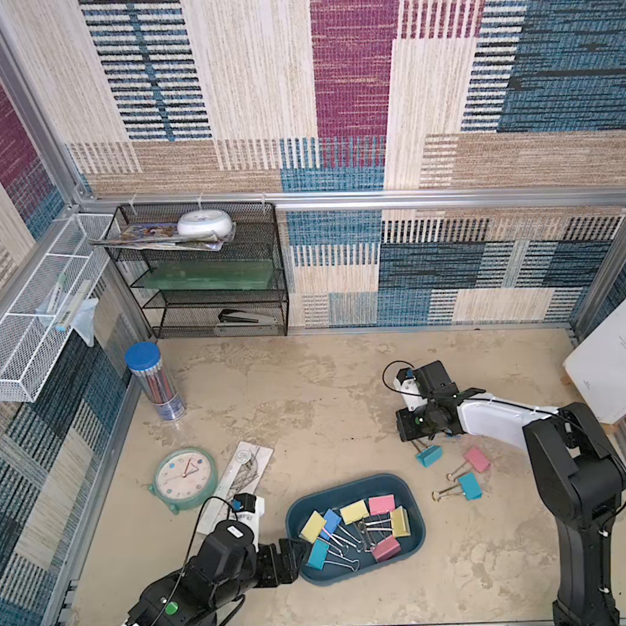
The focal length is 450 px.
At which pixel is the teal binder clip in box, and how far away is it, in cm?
(319, 549), 84.6 cm
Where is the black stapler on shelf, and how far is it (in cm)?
(226, 315), 111.9 cm
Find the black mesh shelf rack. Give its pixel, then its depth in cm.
(195, 268), 109.7 cm
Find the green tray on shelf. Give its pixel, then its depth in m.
(222, 273), 0.987 m
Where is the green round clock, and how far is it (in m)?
(186, 477), 0.936 m
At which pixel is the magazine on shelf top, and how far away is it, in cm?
(209, 233), 80.7 cm
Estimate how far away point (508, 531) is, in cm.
88.6
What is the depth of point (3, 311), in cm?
72.1
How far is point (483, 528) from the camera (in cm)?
89.1
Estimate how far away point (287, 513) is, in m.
0.849
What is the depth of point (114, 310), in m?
1.123
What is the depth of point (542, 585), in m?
0.824
